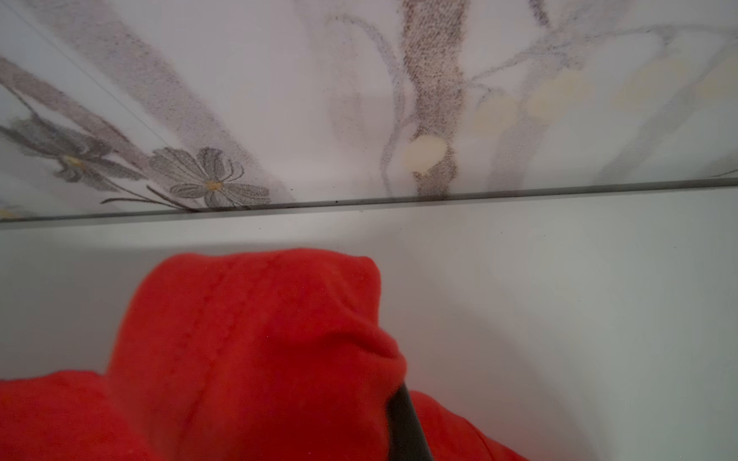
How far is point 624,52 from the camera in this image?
0.15 m

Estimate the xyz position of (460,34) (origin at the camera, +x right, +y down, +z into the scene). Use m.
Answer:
(0.046, -0.093, 0.144)

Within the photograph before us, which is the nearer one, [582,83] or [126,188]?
[582,83]

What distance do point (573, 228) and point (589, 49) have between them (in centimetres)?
15.0

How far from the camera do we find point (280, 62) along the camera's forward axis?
6.29 inches

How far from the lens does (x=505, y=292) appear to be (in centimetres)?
24.4

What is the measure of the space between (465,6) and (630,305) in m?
0.24

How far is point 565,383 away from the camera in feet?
0.71

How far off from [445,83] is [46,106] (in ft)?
0.86

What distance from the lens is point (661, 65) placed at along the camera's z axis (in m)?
0.16

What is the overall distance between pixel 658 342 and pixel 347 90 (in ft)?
0.94

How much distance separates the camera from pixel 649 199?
25.3 cm

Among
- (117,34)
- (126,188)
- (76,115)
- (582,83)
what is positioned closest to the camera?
(117,34)

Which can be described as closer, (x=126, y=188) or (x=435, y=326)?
(x=435, y=326)

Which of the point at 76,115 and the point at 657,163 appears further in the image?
the point at 657,163

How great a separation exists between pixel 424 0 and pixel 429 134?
0.09 metres

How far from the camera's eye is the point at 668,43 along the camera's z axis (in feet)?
0.48

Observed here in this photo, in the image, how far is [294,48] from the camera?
0.500ft

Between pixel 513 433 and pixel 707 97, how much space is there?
24.3 centimetres

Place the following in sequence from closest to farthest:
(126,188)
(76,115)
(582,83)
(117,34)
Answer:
1. (117,34)
2. (582,83)
3. (76,115)
4. (126,188)

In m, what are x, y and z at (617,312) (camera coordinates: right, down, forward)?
(0.197, 0.061, 0.227)

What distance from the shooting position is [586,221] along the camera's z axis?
0.832 feet

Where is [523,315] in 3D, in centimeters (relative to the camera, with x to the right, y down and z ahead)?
(12.7, 6.5, 23.6)
